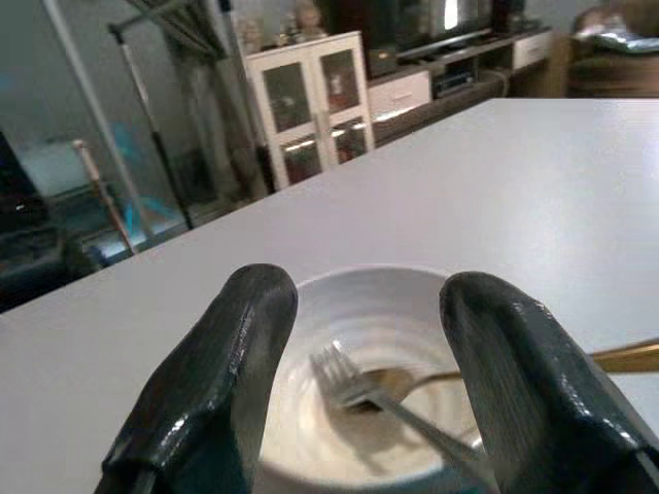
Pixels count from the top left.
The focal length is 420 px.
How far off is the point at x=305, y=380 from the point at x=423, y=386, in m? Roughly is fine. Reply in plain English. In the real scene, the point at x=423, y=386 and the point at x=305, y=380 are separated by 0.08 metres, point to point.
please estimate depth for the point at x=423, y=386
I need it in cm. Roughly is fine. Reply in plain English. The point at x=423, y=386 appears at a camera distance of 26 centimetres.
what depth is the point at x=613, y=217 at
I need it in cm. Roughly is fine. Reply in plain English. Relative to the camera, the point at x=613, y=217 sits at a depth of 40 centimetres.
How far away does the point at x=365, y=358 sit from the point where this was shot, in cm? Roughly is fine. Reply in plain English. Looking through the camera, the point at x=365, y=358 is about 28 centimetres away.
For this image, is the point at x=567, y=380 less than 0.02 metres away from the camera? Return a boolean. false
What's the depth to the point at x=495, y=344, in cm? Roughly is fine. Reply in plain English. Along the camera's viewing axis, the point at x=495, y=344 is 8 centimetres out.
